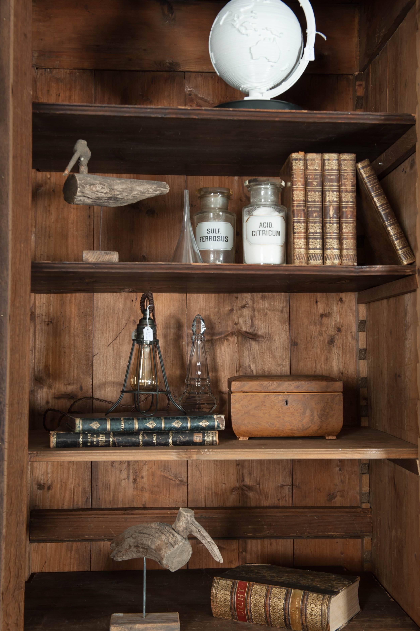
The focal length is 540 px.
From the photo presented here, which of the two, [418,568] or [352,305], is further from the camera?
[352,305]

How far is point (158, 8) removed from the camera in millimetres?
1503

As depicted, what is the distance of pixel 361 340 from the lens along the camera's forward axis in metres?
1.51

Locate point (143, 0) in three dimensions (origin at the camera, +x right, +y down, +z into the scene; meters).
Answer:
(-0.18, -0.88, 1.49)

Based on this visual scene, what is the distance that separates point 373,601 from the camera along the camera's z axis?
50.0 inches

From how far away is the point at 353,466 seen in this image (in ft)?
4.95

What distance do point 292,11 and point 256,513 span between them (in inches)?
52.0

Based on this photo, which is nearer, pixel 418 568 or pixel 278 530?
pixel 418 568

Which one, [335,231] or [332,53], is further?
[332,53]

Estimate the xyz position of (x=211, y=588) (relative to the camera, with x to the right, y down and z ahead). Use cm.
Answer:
(0, 61, 120)

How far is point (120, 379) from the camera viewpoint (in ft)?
4.83

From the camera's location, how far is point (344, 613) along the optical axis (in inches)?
45.4

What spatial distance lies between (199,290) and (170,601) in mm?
759

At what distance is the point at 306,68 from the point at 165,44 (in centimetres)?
41

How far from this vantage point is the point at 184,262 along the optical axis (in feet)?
4.11

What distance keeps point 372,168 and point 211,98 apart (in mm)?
548

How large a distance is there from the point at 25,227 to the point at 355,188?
711mm

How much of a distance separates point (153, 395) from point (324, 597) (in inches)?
24.6

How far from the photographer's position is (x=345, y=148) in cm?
132

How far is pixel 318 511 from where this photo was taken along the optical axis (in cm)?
148

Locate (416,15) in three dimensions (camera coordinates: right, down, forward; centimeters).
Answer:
(44, -64, 114)
